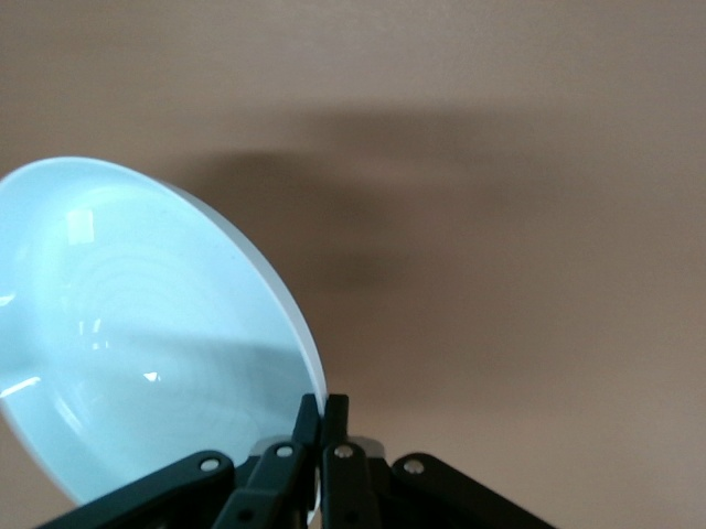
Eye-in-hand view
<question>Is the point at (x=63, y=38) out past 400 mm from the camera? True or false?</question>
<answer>False.</answer>
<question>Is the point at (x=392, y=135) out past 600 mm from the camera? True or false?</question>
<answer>False.</answer>
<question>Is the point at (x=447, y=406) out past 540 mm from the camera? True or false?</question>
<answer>False.</answer>
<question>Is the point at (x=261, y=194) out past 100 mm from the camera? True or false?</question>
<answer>True.</answer>
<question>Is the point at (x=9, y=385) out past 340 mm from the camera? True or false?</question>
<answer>False.</answer>
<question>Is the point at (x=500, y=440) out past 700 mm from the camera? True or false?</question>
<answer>False.</answer>
